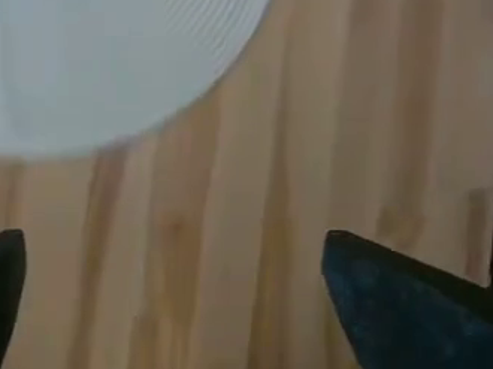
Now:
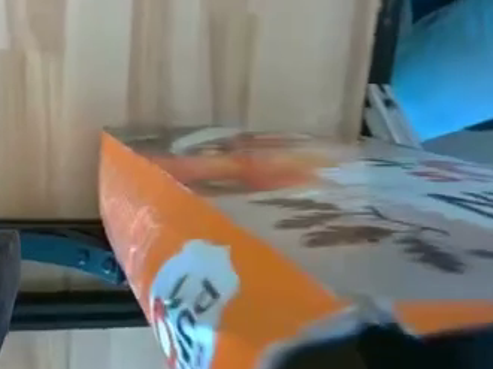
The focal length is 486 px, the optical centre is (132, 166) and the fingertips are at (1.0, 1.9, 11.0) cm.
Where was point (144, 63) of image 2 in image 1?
[263, 338]
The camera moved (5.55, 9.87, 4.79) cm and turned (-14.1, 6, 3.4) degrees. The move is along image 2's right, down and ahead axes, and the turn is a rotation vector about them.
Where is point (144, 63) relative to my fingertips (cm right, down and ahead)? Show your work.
Match in image 1: (263, 338)
Lens distortion: small
With the camera's turn undone = (263, 338) rotated by (14.1, -6, -3.4) degrees = (210, 204)
Shift in y = 204 - 63 = 141 px
Pixels from centre = 204 - 166 = 38 px
Depth = (focal length * move down - pixels from centre * move ahead) / shift = (486 * 9.87 - 38 * 4.79) / 141 = (4796.82 - 182.02) / 141 = 4614.8 / 141 = 32.7 cm
Right of the camera = (x - centre x) * depth / focal length = (144 - 132) * 32.7 / 486 = 0.8 cm
Down from the camera = (y - centre y) * depth / focal length = (63 - 166) * 32.7 / 486 = -6.9 cm
From the fingertips = (right, down, depth) - fingertips = (0.8, -6.9, 32.7) - (1.0, 1.9, 11.0) = (-0.2, -8.8, 21.7) cm
Between the fingers? no
